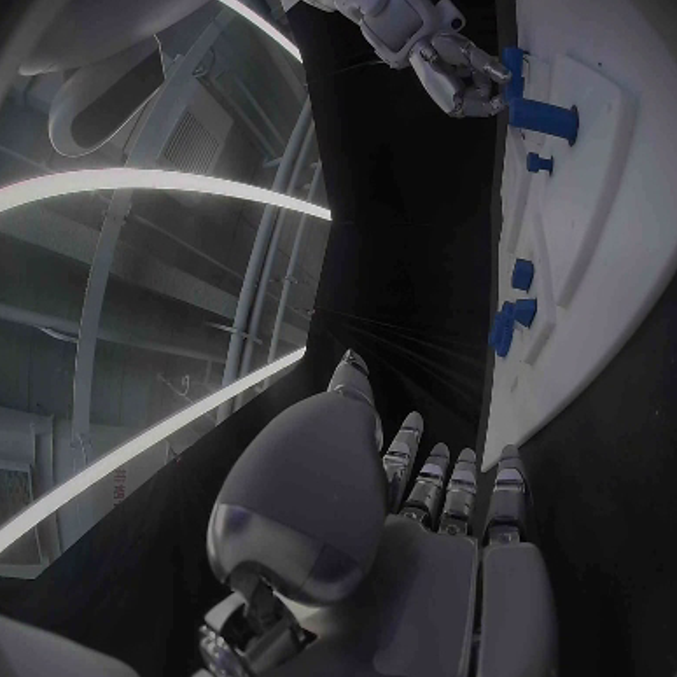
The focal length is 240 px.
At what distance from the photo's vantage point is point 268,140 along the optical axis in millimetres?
2665

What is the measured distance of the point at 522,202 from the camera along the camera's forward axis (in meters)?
0.205

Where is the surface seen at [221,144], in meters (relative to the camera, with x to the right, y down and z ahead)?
(-1.364, -1.839, 2.290)

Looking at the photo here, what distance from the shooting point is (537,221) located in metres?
0.151

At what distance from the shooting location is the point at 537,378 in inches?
5.07

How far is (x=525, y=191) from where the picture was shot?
195mm

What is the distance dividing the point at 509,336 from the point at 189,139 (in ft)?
9.950

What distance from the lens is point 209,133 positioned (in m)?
2.130

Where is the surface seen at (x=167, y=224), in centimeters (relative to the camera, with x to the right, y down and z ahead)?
(-166.4, -92.6, 191.0)

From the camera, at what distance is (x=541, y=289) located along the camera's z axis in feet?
0.419

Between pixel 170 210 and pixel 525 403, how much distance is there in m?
2.726

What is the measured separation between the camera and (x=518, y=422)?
151mm

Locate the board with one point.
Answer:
(620, 181)

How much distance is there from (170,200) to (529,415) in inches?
107.86

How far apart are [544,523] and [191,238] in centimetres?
281.4
